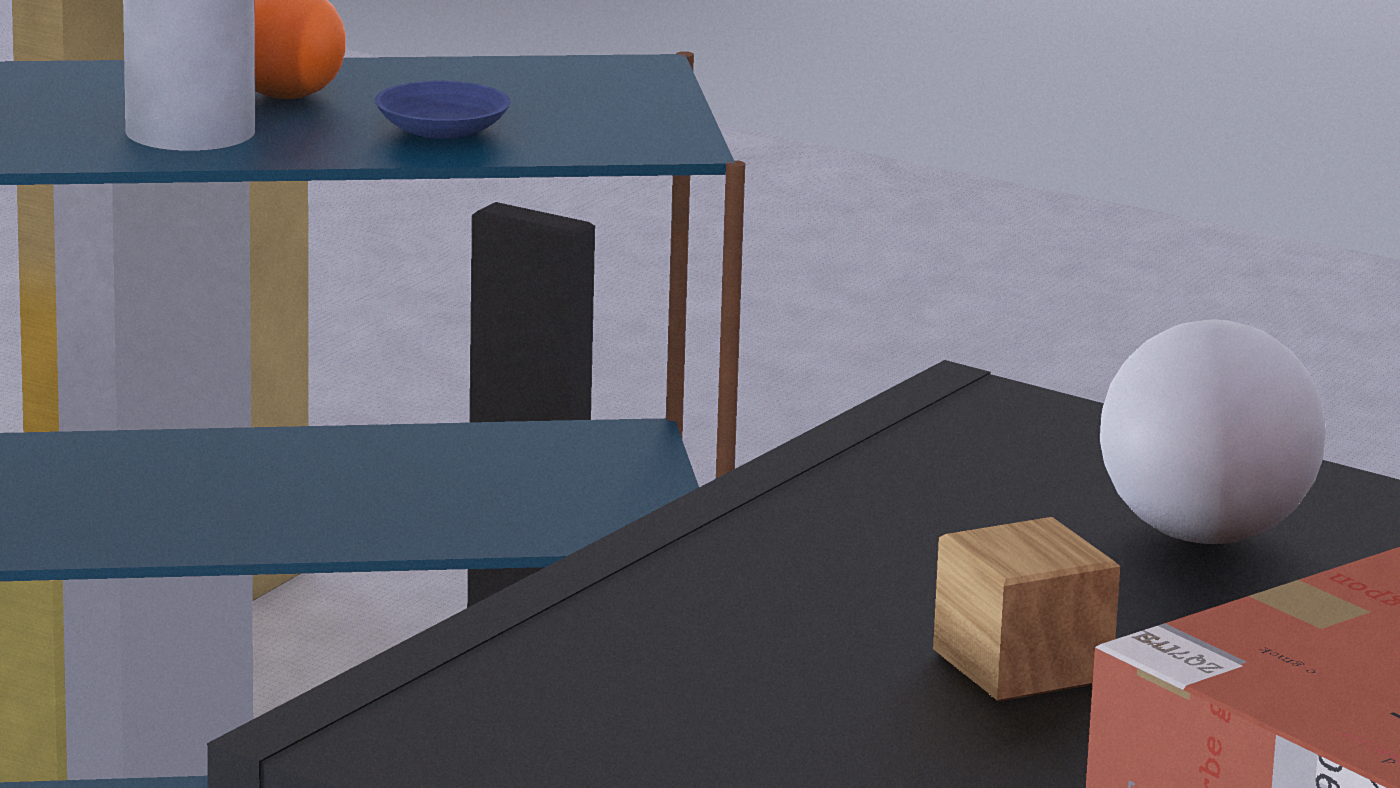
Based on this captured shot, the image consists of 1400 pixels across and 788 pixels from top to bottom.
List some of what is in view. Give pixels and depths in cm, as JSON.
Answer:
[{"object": "cube", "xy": [1023, 607], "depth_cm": 103.1}]

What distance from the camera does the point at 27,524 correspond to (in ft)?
8.898

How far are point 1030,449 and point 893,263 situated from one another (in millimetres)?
4325

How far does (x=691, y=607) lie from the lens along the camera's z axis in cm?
108.5

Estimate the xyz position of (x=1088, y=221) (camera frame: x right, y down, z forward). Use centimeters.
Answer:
(49.6, -22.0, 568.4)

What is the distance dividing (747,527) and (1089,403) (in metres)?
0.135

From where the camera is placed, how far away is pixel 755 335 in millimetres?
5251

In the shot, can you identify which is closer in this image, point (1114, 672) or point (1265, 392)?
point (1114, 672)

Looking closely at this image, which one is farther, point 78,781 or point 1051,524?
point 78,781

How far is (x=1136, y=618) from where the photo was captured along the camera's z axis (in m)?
1.087

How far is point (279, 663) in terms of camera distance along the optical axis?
14.240 feet

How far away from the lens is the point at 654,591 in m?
1.093

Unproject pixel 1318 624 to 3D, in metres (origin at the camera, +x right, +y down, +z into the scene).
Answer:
(0.130, 0.049, 0.939)

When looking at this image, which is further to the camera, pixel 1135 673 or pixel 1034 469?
pixel 1034 469

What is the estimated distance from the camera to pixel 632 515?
275.4cm

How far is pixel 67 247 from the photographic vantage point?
348.8 cm

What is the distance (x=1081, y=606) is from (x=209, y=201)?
8.470ft

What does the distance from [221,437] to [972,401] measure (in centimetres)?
167.8
